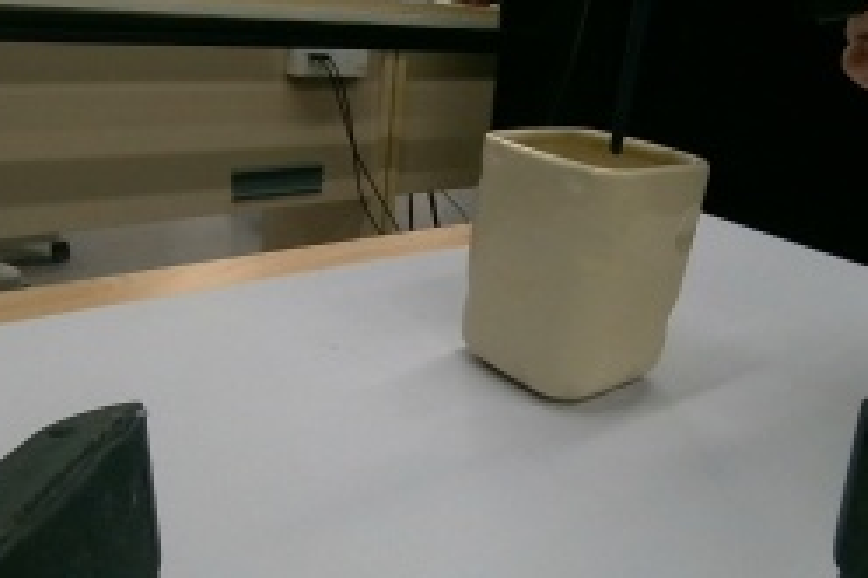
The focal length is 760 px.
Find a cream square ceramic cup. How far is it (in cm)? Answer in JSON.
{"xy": [589, 211], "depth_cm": 30.1}
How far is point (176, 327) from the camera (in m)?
0.390
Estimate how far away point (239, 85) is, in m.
1.445
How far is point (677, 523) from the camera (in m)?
0.277
